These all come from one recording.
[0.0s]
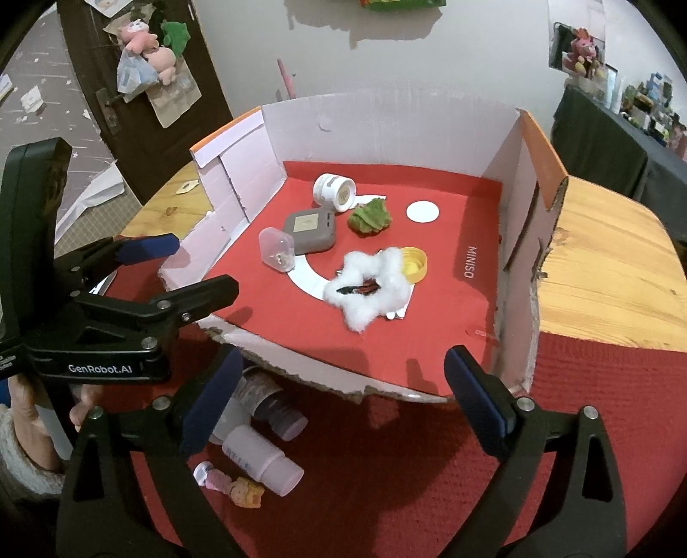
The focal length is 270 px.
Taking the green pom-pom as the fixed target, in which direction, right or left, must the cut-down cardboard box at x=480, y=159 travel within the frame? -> left
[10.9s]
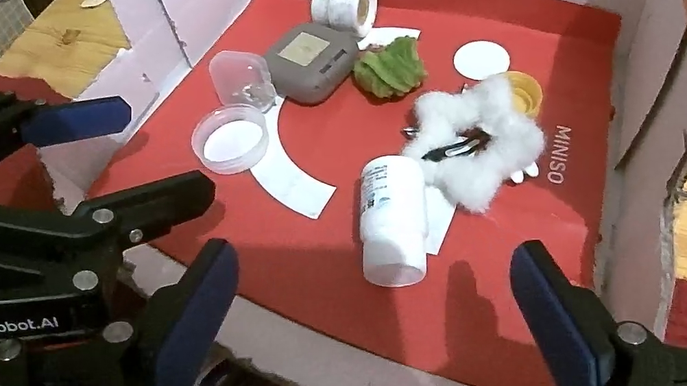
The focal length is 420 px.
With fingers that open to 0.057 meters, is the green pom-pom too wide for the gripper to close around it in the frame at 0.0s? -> No.
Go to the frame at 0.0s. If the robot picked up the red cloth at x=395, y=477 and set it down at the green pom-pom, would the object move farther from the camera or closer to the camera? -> farther
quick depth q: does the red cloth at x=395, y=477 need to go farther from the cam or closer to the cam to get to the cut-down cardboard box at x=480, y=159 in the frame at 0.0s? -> farther
